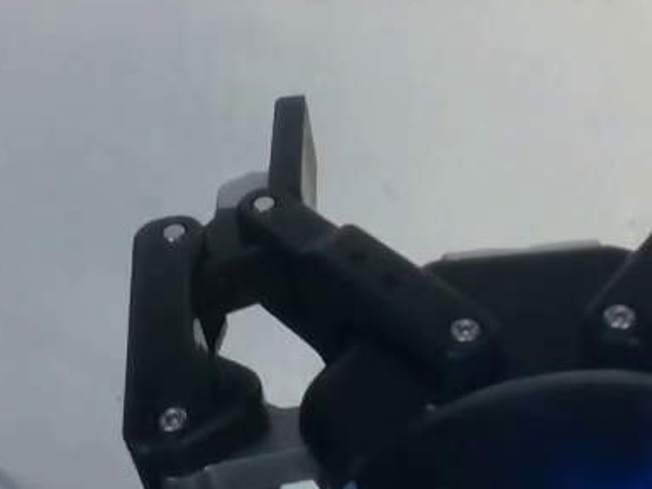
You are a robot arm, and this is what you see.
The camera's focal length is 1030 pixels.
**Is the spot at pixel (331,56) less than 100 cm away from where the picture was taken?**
Yes.

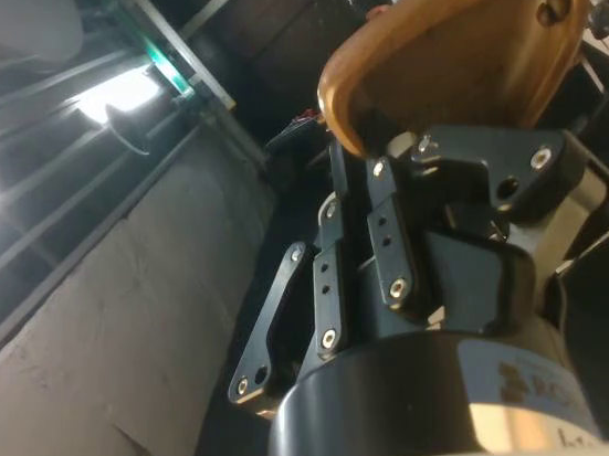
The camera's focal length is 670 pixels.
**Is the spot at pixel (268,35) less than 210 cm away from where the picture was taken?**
No.

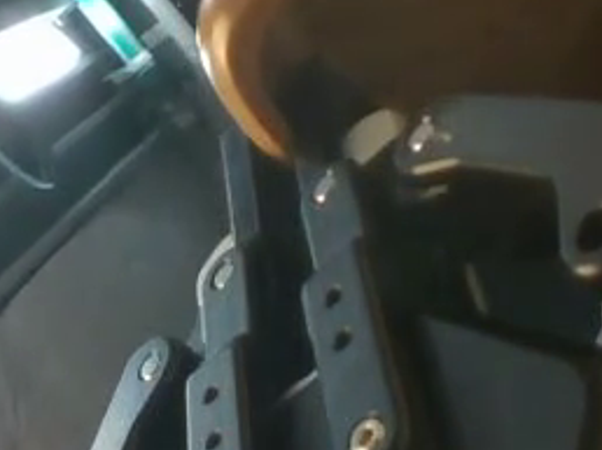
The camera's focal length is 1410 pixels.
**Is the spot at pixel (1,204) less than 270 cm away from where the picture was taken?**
No.

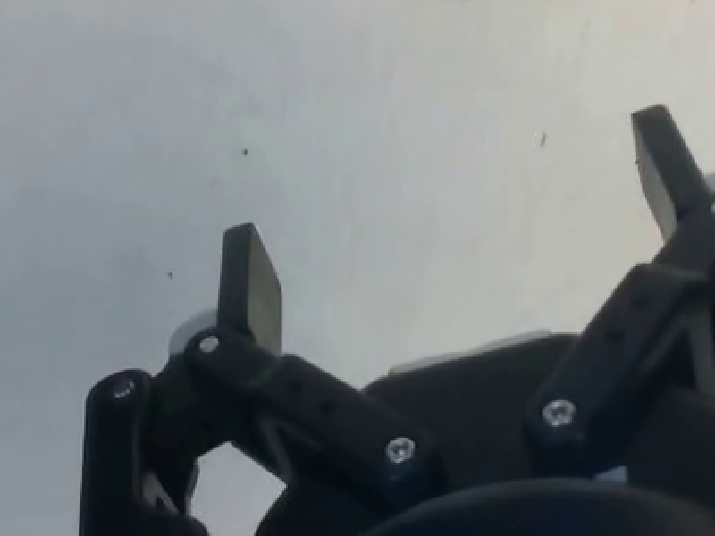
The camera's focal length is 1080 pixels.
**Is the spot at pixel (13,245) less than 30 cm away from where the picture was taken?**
No.

